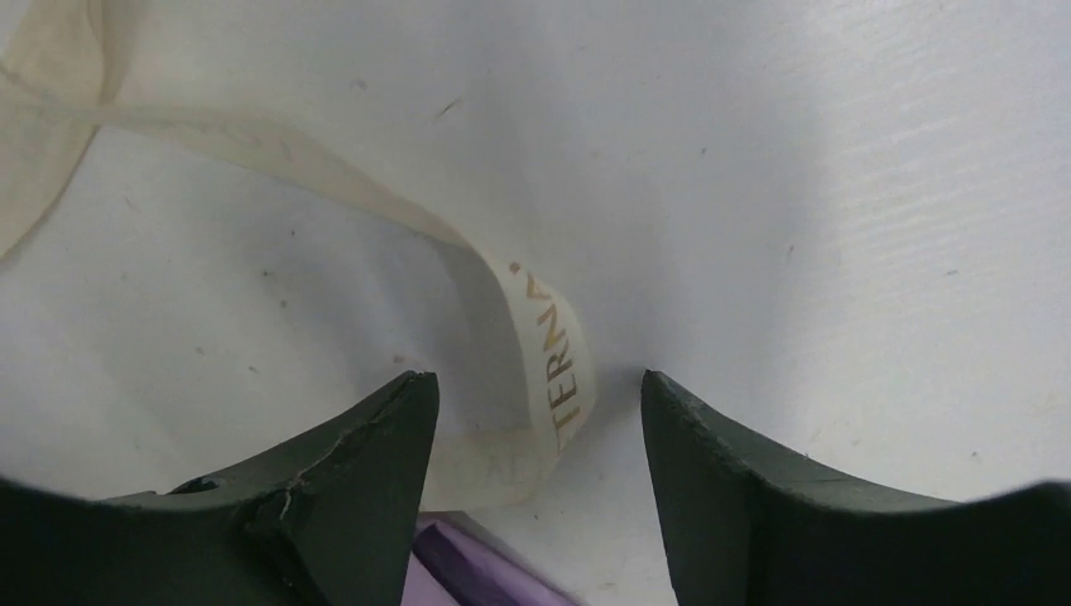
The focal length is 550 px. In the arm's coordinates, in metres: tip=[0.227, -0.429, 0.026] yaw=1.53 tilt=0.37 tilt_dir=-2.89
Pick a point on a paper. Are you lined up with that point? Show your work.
Paper: pixel (489, 467)
Going straight down, the gripper lands at: (539, 380)
Gap right in the image ≈ -0.016 m
Gap up in the image ≈ -0.035 m
Image right, in the arm's axes = (cos(yaw), sin(yaw)) = (cos(1.53), sin(1.53)) = (0.041, 0.999)
Image up, in the arm's axes = (-sin(yaw), cos(yaw)) = (-0.999, 0.041)
Move = gap right * image right + gap up * image up = -0.016 * (0.041, 0.999) + (-0.035) * (-0.999, 0.041) = (0.034, -0.017) m
New position = tip + move = (0.227, -0.429) + (0.034, -0.017) = (0.261, -0.446) m
Distance to move = sqrt(0.034^2 + (-0.017)^2) = 0.038 m
Lined up (within 0.02 m)? 0.038 >= 0.02, so no
